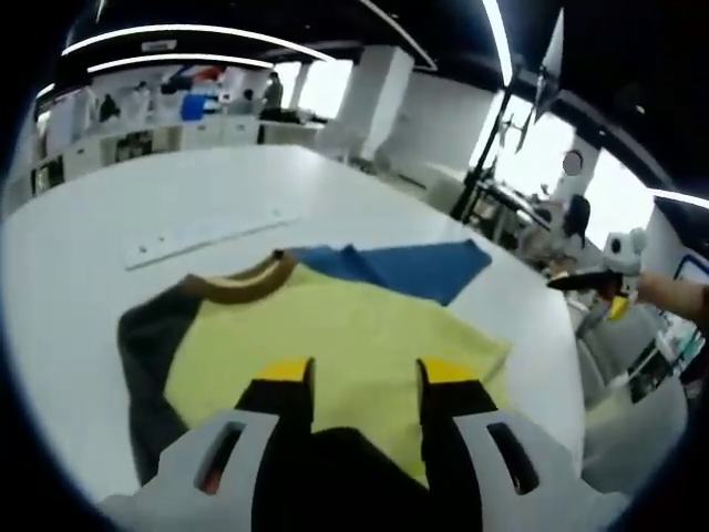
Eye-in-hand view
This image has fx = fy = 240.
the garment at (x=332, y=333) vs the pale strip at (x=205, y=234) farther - the pale strip
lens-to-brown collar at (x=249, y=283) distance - 21.8 cm
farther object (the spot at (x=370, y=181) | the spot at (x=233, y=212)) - the spot at (x=370, y=181)
